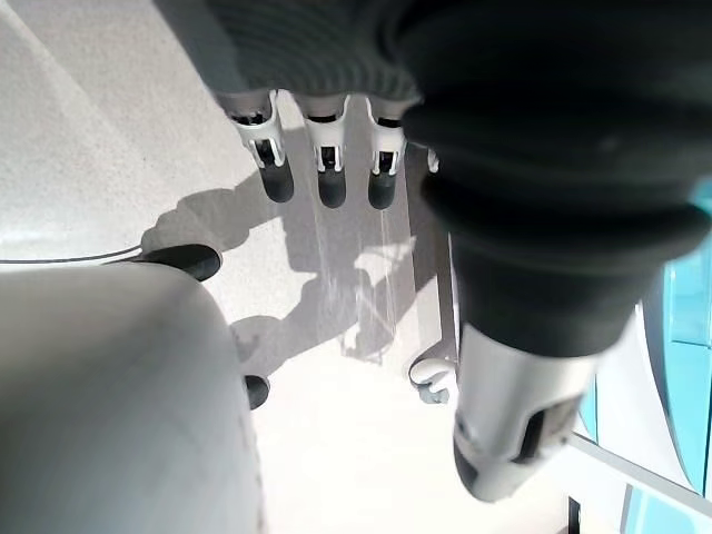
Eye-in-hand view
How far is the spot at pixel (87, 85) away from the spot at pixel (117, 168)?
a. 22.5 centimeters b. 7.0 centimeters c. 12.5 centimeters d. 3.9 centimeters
c. 12.5 centimeters
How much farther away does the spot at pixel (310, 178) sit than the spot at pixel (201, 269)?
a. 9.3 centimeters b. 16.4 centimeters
a. 9.3 centimeters
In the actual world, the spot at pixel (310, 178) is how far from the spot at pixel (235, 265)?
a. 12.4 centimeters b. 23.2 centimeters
b. 23.2 centimeters
